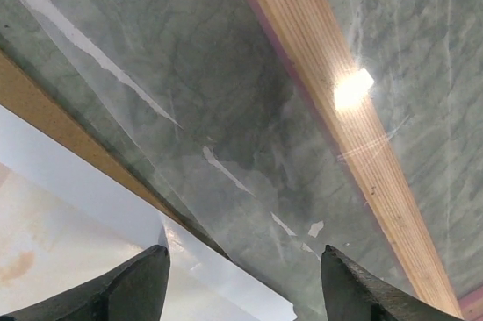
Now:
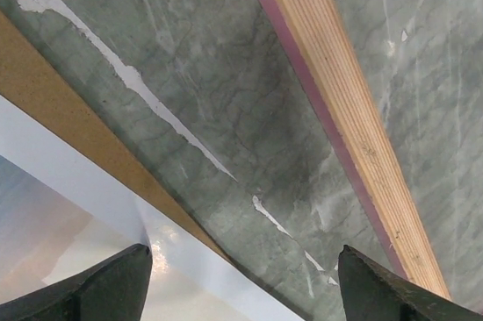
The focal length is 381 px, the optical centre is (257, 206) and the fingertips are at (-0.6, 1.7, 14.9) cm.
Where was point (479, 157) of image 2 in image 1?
[475, 101]
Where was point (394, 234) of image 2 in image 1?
[369, 190]
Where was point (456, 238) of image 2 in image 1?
[450, 198]
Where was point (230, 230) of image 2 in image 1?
[180, 187]
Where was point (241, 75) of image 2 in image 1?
out of view
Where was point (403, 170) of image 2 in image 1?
[382, 116]
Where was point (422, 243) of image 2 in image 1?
[405, 202]
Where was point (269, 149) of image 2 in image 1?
[217, 88]
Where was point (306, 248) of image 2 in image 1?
[273, 209]
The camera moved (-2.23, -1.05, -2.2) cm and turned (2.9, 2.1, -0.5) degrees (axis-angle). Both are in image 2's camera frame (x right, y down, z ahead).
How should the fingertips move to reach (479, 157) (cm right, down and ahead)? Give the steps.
Same point in image 1: (475, 101)
Lens distortion: small
Without the rotation = (475, 101) rotated by (-2.9, -2.1, 0.5) degrees = (455, 125)
Disparity in y = 125 − 157 = -32 px
Pixels from centre = 125 − 206 = -81 px
Depth = (focal length × move down − pixels from centre × move ahead) ÷ disparity = (381 × (-1.05) − (-81) × (-2.2)) ÷ (-32) = (-400.05 − 178.2) ÷ (-32) = -578.25 ÷ (-32) = 18.1 cm
Right of the camera = (x − centre x) × depth ÷ focal length = (479 − 257) × 18.1 ÷ 381 = 10.5 cm
Down from the camera = (y − centre y) × depth ÷ focal length = (157 − 206) × 18.1 ÷ 381 = -2.3 cm
From the fingertips = (right, down, depth) − fingertips = (10.5, -2.3, 18.1) − (-0.6, 1.7, 14.9) = (11.1, -4.0, 3.2) cm
Would the fingertips close on that exact spot? no
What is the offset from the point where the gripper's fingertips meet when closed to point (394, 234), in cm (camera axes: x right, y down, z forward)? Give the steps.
Same point in image 1: (369, 190)
Lens distortion: small
Without the rotation = (369, 190) rotated by (-2.9, -2.1, 0.5) degrees = (354, 210)
Disparity in x = 354 − 394 = -40 px
Pixels from centre = 354 − 257 = 97 px
Depth = (focal length × move right − pixels from centre × move ahead) ÷ disparity = (381 × (-2.23) − 97 × (-2.2)) ÷ (-40) = (-849.63 − (-213.4)) ÷ (-40) = -636.23 ÷ (-40) = 15.9 cm
Right of the camera = (x − centre x) × depth ÷ focal length = (394 − 257) × 15.9 ÷ 381 = 5.7 cm
Down from the camera = (y − centre y) × depth ÷ focal length = (234 − 206) × 15.9 ÷ 381 = 1.2 cm
From the fingertips = (right, down, depth) − fingertips = (5.7, 1.2, 15.9) − (-0.6, 1.7, 14.9) = (6.3, -0.5, 1.0) cm
Would the fingertips close on that exact spot? no
